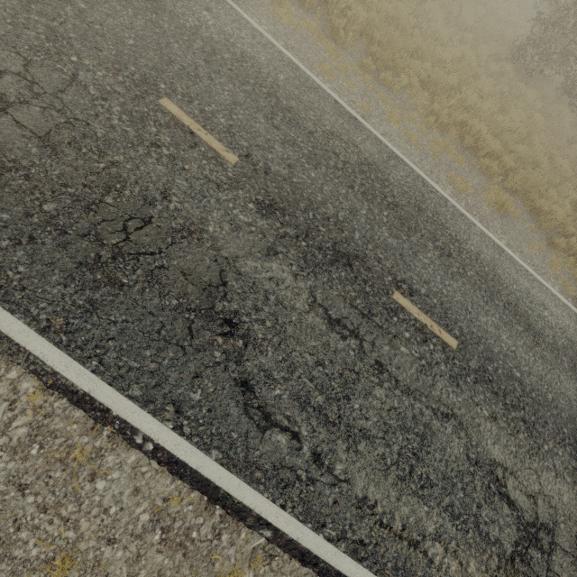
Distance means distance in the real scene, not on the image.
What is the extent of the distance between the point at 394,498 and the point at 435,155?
792cm

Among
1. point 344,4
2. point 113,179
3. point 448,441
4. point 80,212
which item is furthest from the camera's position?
point 344,4

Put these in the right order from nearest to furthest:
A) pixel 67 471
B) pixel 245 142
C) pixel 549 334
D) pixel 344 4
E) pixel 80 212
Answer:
pixel 67 471
pixel 80 212
pixel 245 142
pixel 549 334
pixel 344 4

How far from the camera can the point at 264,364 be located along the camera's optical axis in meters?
3.81

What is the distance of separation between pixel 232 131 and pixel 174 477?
16.8 feet

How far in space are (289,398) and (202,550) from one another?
1.79m

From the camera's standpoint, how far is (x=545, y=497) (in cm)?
476

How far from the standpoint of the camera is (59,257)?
337 cm

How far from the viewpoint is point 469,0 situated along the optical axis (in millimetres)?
12891

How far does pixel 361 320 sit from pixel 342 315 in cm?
35

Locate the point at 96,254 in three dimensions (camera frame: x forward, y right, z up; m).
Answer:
(3.51, -2.34, 0.41)

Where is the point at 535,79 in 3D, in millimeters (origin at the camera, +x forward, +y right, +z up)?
(12289, 10503, 8890)

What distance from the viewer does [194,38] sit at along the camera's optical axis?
544 cm

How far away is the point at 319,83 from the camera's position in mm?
6633

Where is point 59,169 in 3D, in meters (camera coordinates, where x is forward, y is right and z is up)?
(3.68, -2.91, 1.51)

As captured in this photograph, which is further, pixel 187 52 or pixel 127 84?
pixel 187 52

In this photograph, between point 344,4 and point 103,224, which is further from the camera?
point 344,4

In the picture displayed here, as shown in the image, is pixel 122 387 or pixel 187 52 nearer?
pixel 122 387

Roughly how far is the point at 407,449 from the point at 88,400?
4150mm

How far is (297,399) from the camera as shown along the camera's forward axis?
3.82 metres

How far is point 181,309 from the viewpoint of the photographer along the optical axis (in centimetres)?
366

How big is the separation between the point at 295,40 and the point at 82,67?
5199 millimetres

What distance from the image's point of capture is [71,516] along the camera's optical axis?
9.24 ft
